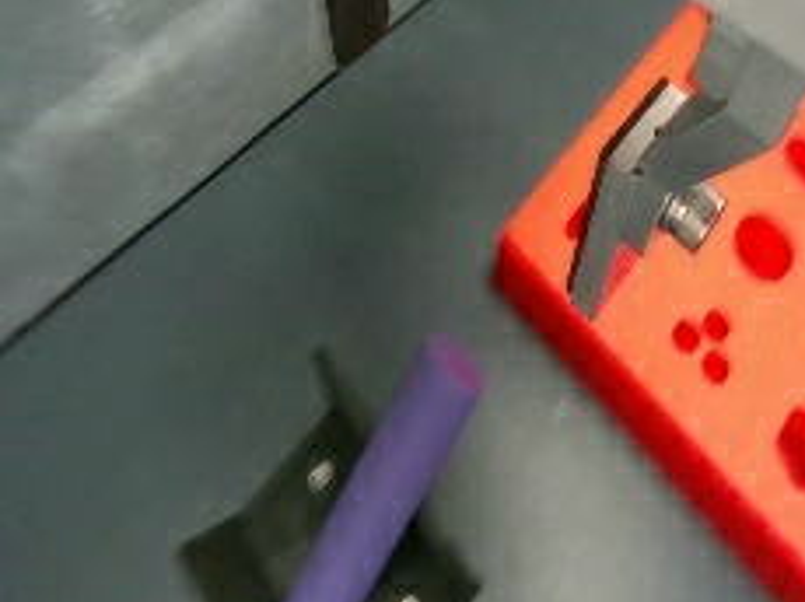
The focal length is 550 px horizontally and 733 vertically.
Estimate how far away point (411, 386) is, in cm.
24.3
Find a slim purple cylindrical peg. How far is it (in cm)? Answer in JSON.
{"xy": [439, 390], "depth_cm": 23.6}
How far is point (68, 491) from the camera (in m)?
0.328
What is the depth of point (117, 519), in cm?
32.3
